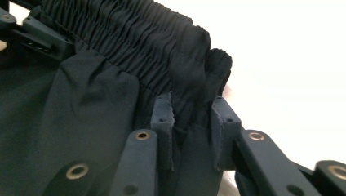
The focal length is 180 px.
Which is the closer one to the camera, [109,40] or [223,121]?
[223,121]

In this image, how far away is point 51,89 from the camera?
0.460ft

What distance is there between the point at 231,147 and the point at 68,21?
0.159m

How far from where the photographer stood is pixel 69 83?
0.454 ft

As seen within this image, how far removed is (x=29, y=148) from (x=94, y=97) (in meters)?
0.052

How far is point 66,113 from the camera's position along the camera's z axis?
0.414 ft

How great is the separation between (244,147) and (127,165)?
4.1 cm

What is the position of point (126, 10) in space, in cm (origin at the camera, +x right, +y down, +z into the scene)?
(-3.6, -6.9, 13.9)

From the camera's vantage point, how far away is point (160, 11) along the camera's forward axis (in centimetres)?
13.2

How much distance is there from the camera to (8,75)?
16.1cm

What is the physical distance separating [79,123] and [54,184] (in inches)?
2.97

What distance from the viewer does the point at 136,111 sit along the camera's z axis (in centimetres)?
12.9

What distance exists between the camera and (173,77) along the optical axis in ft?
0.318

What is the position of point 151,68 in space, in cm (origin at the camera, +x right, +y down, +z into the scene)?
(-1.5, -2.1, 12.8)

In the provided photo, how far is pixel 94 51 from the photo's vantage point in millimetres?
149

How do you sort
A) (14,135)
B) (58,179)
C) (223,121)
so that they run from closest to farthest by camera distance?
1. (58,179)
2. (223,121)
3. (14,135)

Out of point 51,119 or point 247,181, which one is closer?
point 247,181
